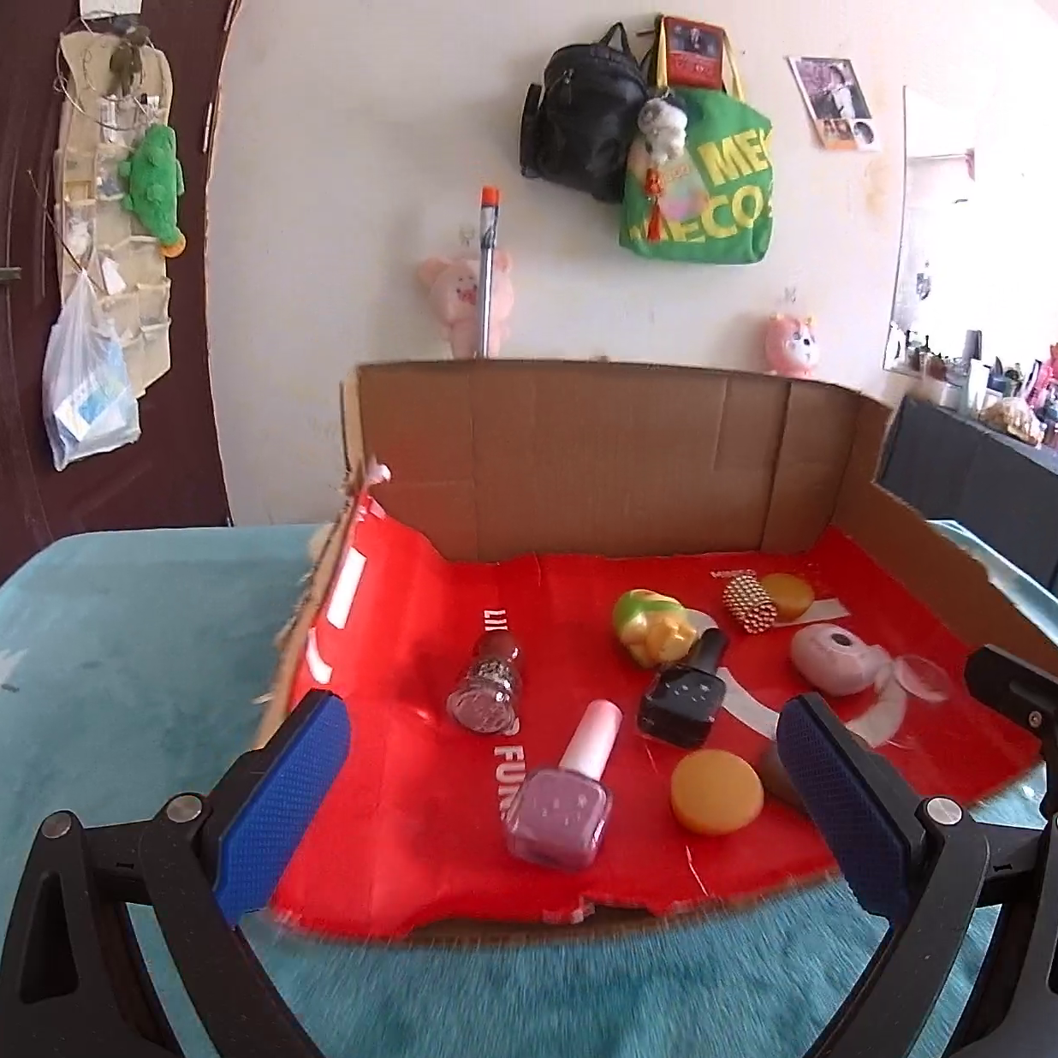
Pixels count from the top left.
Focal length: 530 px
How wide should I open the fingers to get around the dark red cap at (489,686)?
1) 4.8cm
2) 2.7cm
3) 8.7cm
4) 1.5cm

2) 2.7cm

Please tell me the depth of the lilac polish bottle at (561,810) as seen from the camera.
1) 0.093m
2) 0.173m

2) 0.173m

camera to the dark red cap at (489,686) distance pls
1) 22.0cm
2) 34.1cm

1) 22.0cm

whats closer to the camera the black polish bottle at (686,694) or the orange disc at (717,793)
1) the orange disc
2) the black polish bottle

1) the orange disc

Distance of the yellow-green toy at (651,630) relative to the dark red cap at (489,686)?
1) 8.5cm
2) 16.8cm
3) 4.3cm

1) 8.5cm

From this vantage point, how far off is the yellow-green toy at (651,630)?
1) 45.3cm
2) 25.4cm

2) 25.4cm

